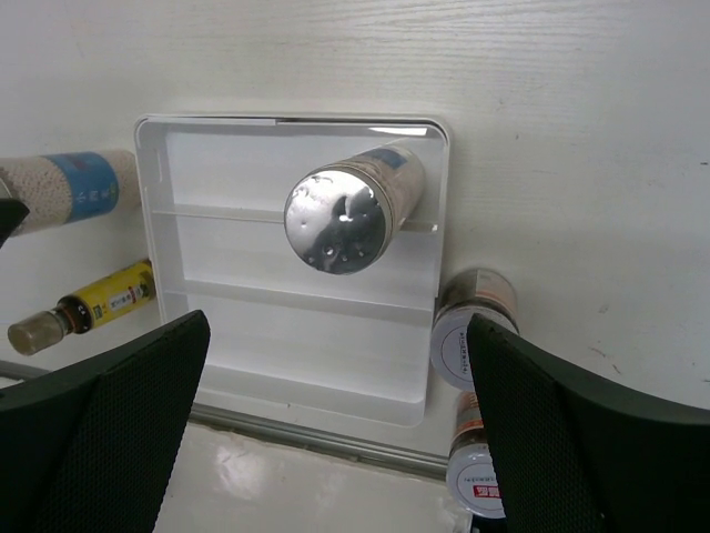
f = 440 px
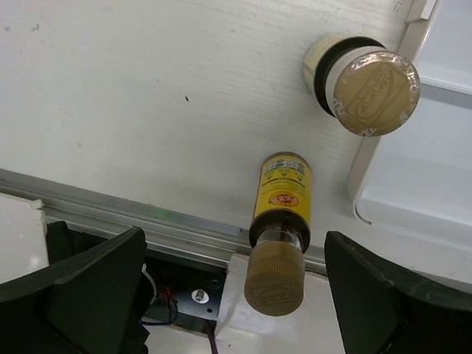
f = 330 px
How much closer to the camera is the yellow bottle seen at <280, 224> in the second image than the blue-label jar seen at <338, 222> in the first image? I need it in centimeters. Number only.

4.5

